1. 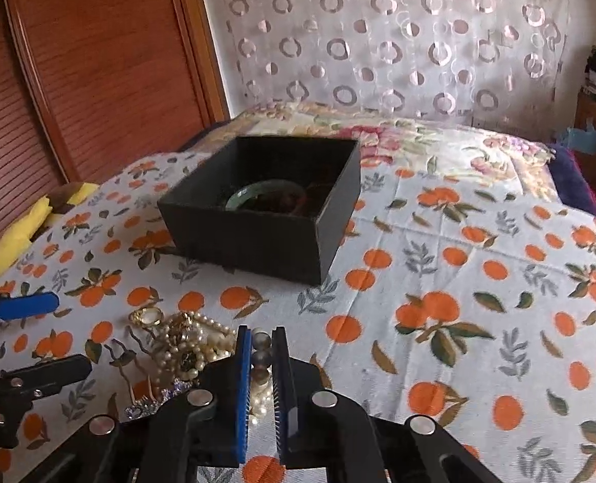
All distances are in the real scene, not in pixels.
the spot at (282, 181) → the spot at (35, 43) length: 88.7 cm
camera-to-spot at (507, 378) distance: 14.2 cm
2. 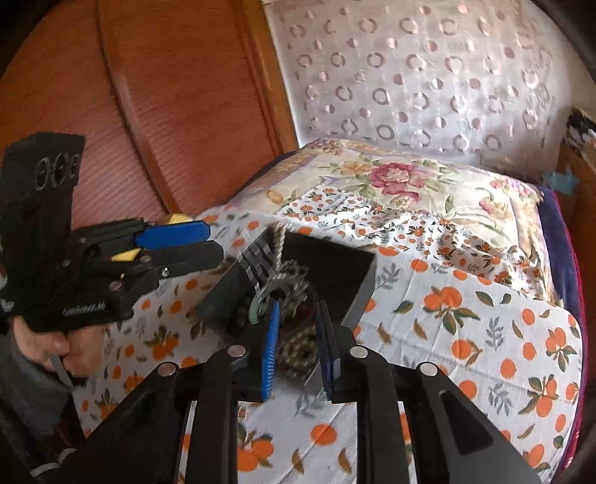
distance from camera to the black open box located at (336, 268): 23.0 cm
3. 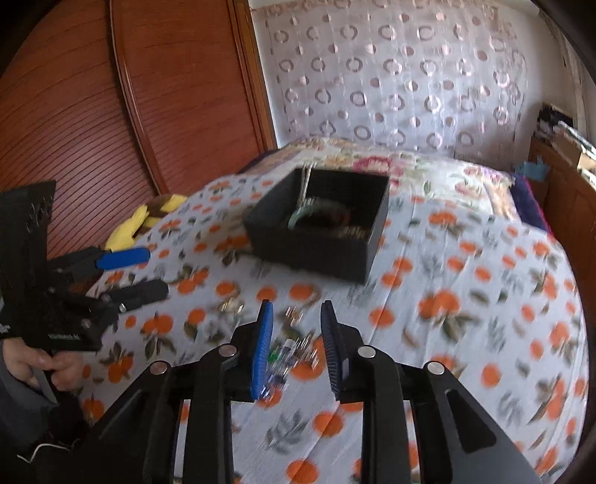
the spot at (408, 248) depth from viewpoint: 23.2 cm
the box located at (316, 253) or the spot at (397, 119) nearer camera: the box located at (316, 253)
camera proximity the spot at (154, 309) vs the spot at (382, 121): the spot at (154, 309)
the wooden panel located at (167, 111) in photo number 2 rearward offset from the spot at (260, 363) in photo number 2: 60.0 cm
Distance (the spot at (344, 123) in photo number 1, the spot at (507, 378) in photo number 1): 121.5 cm
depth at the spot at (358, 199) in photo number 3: 27.8 cm
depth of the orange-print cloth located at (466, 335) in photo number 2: 16.7 cm
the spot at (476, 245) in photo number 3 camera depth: 21.3 cm
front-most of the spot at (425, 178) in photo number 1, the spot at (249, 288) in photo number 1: the spot at (249, 288) in photo number 1
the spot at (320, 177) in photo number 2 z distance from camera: 100.0 cm
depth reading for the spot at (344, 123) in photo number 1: 121.8 cm
